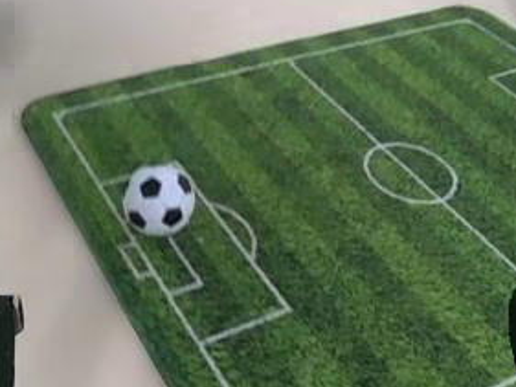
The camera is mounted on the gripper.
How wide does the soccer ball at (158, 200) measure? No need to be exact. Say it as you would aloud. Two centimetres.
